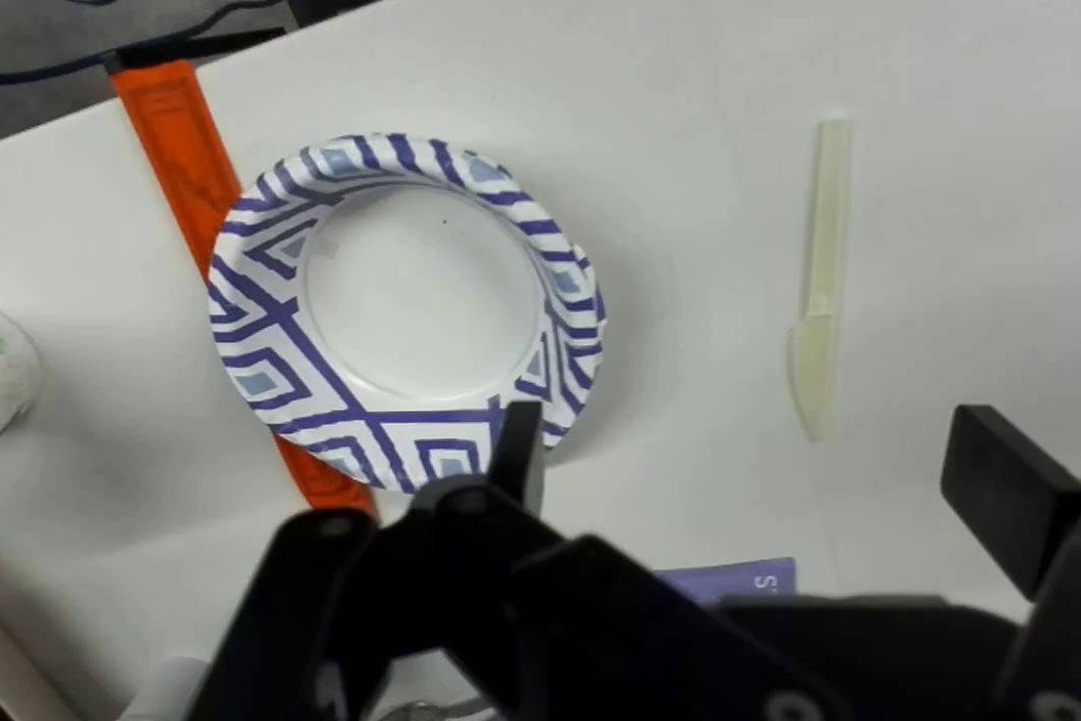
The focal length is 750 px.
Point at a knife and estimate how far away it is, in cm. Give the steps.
Pixel: (824, 282)
Opposite edges: (807, 435), (829, 119)
Apparent span = √((829 - 807)² + (435 - 119)²) = 317 px
True span ≈ 14.4 cm
Depth = focal length · true span / apparent span = 750 · 14.4 / 317 = 34.1 cm
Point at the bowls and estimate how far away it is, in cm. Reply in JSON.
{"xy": [422, 292], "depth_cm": 32.0}
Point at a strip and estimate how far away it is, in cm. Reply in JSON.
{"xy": [177, 149], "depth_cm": 29.2}
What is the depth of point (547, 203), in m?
0.31
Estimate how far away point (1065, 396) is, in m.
0.35
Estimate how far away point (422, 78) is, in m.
0.28
